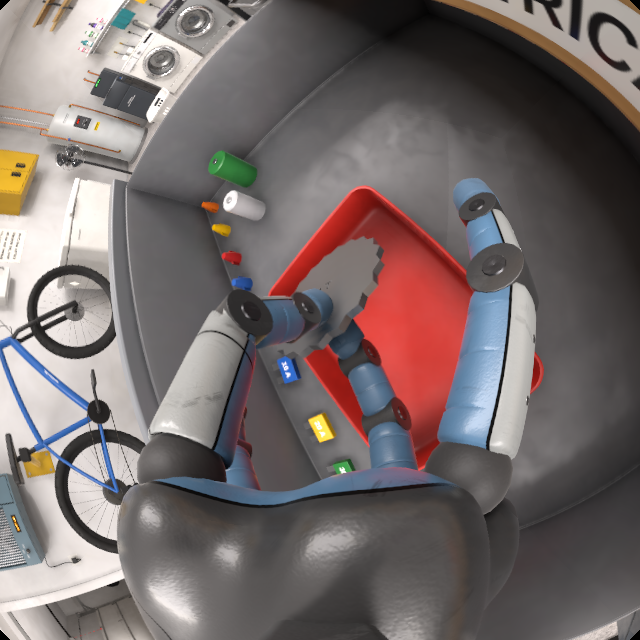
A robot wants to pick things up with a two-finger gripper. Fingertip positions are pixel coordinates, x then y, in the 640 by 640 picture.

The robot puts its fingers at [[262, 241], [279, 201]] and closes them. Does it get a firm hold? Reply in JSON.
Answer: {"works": false, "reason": "misses"}

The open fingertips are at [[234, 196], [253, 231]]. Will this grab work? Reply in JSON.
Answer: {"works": true}

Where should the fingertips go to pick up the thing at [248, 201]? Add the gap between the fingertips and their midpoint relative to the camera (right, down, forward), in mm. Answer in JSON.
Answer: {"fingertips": [[240, 225], [255, 189]], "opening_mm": 48, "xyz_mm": [-87, -136, 296]}

